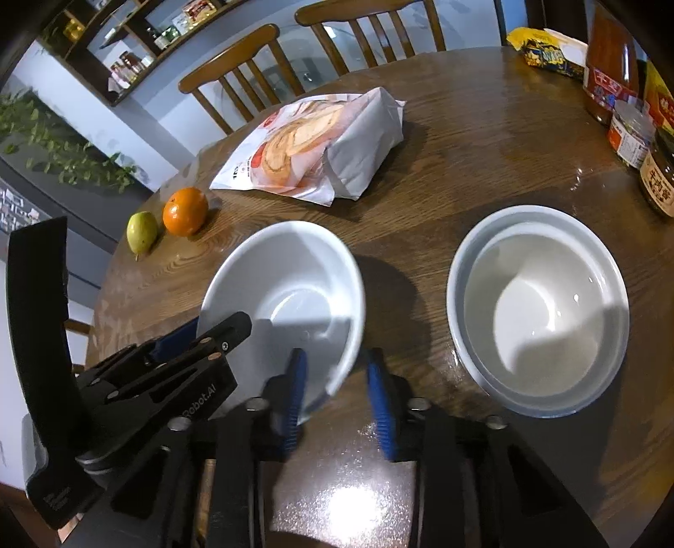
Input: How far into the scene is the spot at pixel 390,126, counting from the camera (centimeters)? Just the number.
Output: 17.4
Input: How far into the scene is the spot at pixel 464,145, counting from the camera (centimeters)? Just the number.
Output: 18.1
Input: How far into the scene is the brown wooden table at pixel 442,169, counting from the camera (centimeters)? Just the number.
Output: 18.0
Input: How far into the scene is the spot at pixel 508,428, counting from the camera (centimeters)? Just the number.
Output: 6.0
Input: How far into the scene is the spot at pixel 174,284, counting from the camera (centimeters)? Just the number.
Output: 26.5
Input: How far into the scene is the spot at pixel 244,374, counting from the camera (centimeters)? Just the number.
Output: 15.3
